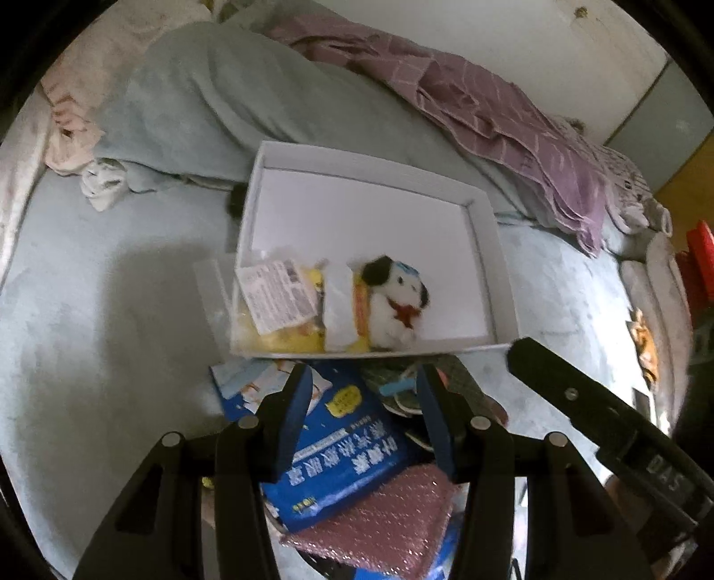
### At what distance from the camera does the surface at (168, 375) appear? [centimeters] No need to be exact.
It's roughly 17cm from the lens.

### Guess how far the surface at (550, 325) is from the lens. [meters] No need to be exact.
Its depth is about 0.33m.

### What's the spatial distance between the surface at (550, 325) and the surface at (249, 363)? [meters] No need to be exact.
It comes to 0.38m.

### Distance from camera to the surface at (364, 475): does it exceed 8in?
no

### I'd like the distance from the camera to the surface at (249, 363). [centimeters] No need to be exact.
The camera is 18cm from the surface at (249, 363).

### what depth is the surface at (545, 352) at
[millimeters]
Its depth is about 100mm.

